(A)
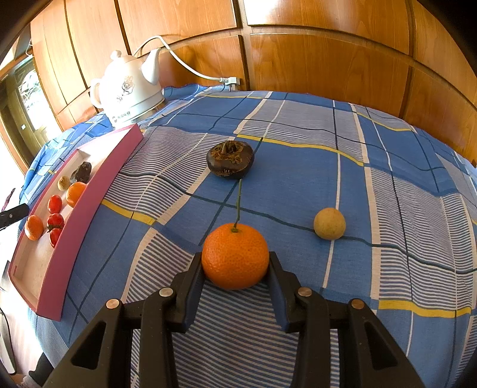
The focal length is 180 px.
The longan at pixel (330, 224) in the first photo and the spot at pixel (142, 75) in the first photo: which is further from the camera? The spot at pixel (142, 75) in the first photo.
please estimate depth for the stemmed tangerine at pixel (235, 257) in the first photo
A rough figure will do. 10 centimetres.
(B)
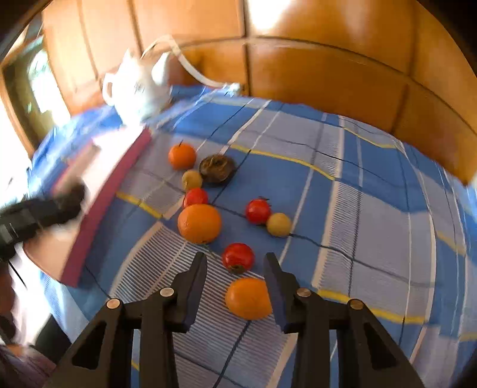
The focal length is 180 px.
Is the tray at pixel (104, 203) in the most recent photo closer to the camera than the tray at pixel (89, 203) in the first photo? No.
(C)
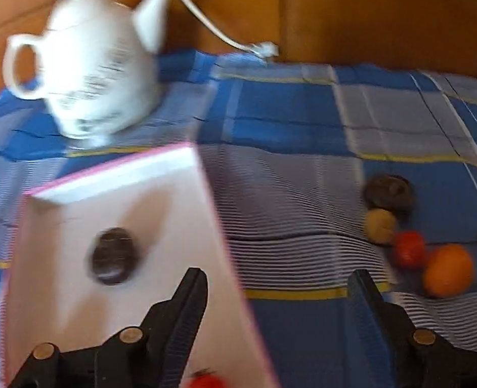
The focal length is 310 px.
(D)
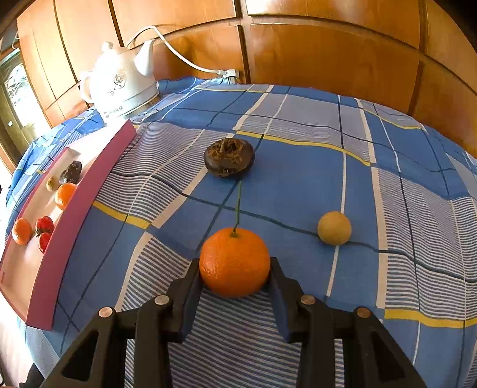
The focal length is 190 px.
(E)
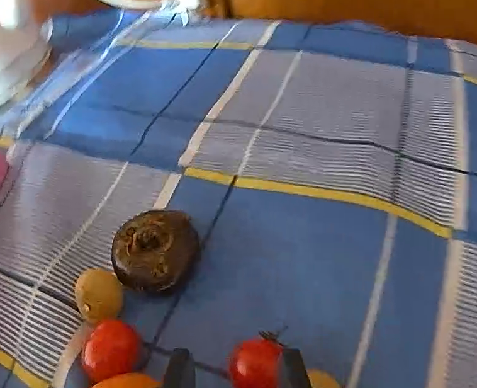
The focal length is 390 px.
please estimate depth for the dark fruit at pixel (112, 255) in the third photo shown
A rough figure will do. 21 centimetres.
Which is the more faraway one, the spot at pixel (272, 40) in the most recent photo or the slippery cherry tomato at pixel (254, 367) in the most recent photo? The spot at pixel (272, 40) in the most recent photo.
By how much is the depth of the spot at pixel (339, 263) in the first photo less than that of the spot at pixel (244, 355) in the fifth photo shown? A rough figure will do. 4 centimetres.
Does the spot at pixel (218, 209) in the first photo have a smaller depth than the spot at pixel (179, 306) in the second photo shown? No.
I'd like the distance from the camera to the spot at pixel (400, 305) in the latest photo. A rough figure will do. 17 centimetres.
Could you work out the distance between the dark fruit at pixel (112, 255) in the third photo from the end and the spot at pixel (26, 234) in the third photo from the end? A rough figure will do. 12 centimetres.
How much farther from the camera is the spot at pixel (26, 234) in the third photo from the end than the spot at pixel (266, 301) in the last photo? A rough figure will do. 7 centimetres.
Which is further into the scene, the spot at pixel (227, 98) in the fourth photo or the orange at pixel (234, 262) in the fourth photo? The spot at pixel (227, 98) in the fourth photo.
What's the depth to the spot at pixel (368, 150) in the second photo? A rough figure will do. 26 centimetres.
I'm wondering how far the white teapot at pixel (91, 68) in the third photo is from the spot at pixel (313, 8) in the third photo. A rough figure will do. 33 centimetres.
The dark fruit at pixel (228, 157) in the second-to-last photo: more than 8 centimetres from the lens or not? Yes.
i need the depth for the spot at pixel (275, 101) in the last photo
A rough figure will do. 28 centimetres.
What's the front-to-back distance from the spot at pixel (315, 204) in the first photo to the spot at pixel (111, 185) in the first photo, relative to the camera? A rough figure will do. 5 centimetres.
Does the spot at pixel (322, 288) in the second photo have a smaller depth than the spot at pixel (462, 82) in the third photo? Yes.
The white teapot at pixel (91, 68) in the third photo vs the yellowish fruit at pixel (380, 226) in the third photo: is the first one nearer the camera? No.
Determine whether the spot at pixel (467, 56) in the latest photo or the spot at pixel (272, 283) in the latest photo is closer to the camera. The spot at pixel (272, 283) in the latest photo.
